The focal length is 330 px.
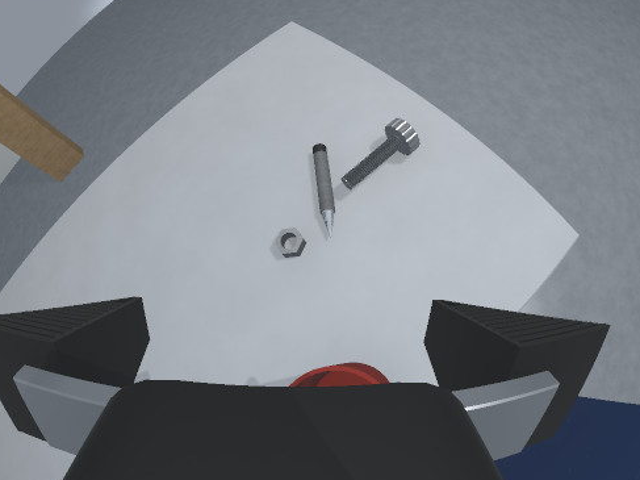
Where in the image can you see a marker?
(323, 186)

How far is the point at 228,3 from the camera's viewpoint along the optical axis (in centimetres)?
191.2

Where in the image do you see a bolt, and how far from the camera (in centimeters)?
(397,141), 32.1 centimeters

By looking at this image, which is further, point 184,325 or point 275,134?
point 275,134

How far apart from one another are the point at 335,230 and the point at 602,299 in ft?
3.704

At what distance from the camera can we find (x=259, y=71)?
438mm

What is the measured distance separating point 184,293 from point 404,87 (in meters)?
0.356

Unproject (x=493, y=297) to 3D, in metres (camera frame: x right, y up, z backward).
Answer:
(0.160, -0.053, -0.276)

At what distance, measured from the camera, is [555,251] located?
0.273m

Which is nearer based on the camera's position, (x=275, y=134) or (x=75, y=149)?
(x=275, y=134)

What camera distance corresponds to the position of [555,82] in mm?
1155

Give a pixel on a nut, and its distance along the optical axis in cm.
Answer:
(288, 236), 33.4 cm

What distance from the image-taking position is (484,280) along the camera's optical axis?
11.13 inches

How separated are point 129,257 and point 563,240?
50.0 centimetres

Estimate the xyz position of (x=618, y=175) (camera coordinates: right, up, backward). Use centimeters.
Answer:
(123.1, 23.7, -96.4)

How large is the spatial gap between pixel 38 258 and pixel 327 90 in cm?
54.5

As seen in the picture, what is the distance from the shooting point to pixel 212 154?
1.318ft

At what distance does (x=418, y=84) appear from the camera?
1.295 meters

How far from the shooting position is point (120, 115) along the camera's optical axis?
1727 millimetres

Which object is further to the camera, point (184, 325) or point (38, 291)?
point (38, 291)
